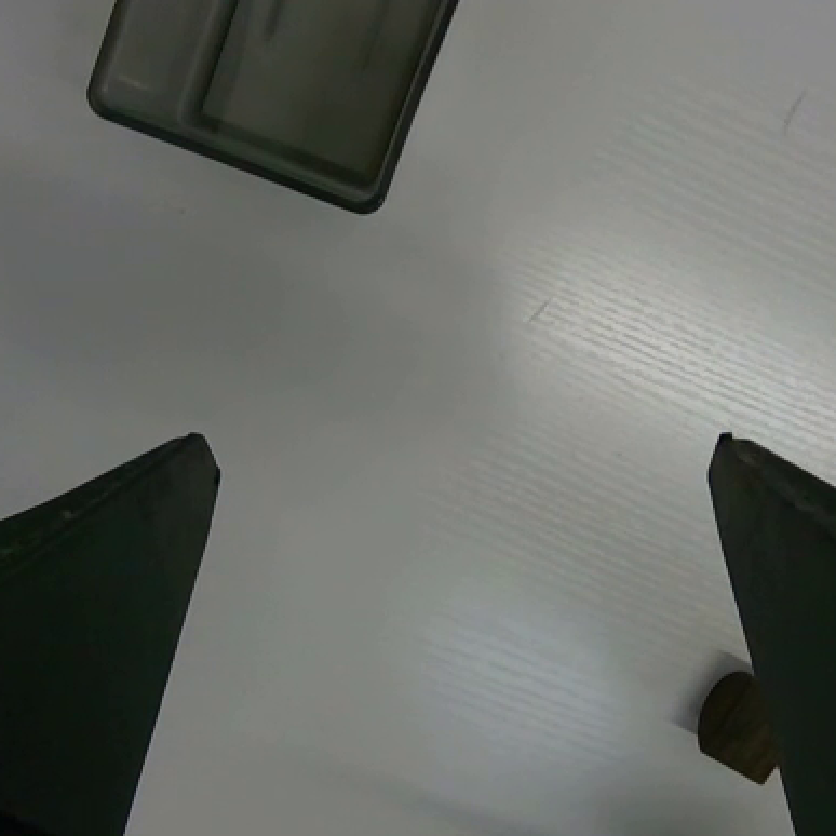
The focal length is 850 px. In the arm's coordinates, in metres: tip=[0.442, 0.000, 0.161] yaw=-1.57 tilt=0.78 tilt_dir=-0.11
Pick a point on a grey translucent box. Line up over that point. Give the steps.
Grey translucent box: at (307, 5)
Where the gripper would land: (427, 364)
Gap right in the picture ≈ -0.038 m
Gap up in the picture ≈ 0.119 m
Picture right, in the arm's axes = (cos(yaw), sin(yaw)) = (cos(-1.57), sin(-1.57)) = (0.001, -1.000)
Picture up, in the arm's axes = (-sin(yaw), cos(yaw)) = (1.000, 0.001)
Move = gap right × picture right + gap up × picture up = -0.038 × (0.001, -1.000) + 0.119 × (1.000, 0.001) = (0.119, 0.038) m
Goal = tip + move = (0.442, 0.000) + (0.119, 0.038) = (0.561, 0.038) m
Length of the move = √(0.119² + 0.038²) = 0.125 m
Lined up before the move (within 0.02 m)? 0.125 ≥ 0.02, so no
